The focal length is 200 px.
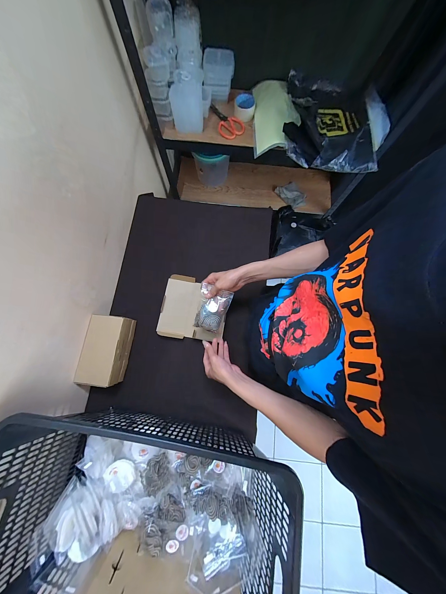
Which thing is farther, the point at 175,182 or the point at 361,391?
the point at 175,182

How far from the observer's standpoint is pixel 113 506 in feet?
1.650

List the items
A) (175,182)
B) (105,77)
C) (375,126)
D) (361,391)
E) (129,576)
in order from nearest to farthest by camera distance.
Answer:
(361,391)
(129,576)
(105,77)
(375,126)
(175,182)

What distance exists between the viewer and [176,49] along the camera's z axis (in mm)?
707

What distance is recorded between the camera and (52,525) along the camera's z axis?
481 millimetres

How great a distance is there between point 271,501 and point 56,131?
89.9 centimetres

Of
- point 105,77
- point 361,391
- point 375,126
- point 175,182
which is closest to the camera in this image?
point 361,391

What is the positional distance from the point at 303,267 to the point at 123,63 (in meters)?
0.841

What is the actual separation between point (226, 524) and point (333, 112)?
1.416 m

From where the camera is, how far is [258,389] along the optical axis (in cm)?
47.1

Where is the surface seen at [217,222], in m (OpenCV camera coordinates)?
(-0.023, -0.303, 0.820)

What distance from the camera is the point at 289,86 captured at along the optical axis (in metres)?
0.819

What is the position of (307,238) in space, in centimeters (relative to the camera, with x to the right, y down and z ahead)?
(49.1, -33.9, 117.6)

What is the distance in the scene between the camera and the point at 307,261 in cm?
50.6

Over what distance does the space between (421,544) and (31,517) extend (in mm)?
718

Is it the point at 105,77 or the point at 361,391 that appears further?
the point at 105,77

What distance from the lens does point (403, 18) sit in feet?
2.285

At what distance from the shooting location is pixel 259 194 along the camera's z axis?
1174 mm

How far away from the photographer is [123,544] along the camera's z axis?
0.491 metres

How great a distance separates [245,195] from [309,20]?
0.621 m

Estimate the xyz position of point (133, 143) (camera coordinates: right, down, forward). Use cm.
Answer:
(-36.7, -62.6, 82.4)

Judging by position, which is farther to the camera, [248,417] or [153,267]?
[153,267]

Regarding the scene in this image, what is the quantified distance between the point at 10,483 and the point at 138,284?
55.2 cm
